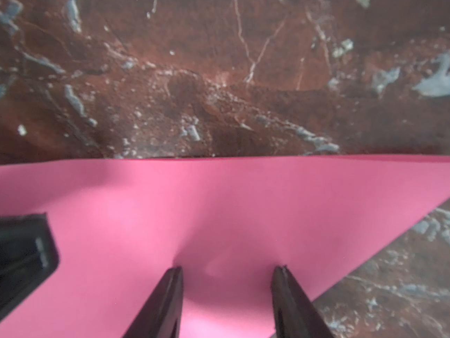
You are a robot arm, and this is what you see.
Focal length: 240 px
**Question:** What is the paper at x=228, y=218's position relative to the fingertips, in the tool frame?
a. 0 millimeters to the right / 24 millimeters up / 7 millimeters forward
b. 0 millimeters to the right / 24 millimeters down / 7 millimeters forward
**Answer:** a.

